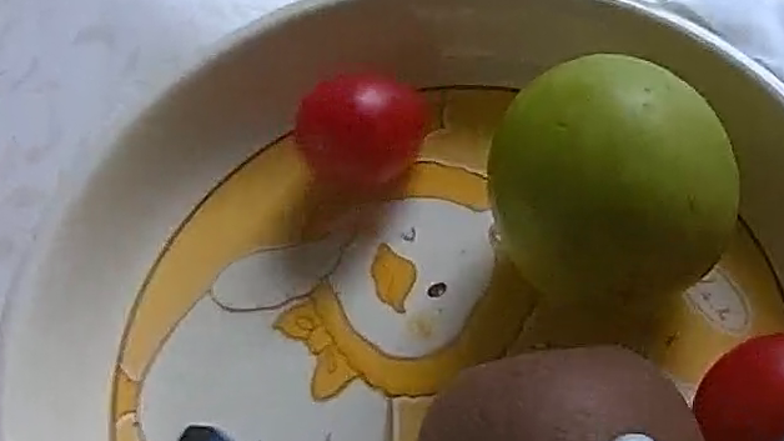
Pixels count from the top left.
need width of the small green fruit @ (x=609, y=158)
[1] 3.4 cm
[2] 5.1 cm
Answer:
2
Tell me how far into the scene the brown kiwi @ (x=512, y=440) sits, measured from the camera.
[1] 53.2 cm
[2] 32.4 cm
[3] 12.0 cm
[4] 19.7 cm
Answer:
3
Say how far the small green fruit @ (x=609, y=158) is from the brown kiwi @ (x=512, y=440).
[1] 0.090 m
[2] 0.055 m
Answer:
2
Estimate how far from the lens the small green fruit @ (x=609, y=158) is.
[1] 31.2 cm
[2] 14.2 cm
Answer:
2
